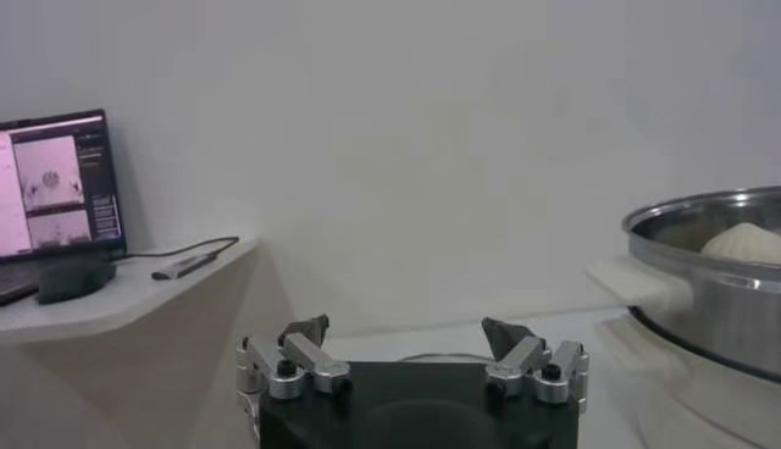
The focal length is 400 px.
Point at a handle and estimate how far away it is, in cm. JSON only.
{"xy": [643, 287], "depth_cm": 29.3}
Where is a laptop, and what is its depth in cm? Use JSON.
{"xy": [61, 222], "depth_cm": 68.9}
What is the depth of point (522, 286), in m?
0.69
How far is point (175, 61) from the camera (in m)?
0.67
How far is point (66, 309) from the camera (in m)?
0.43
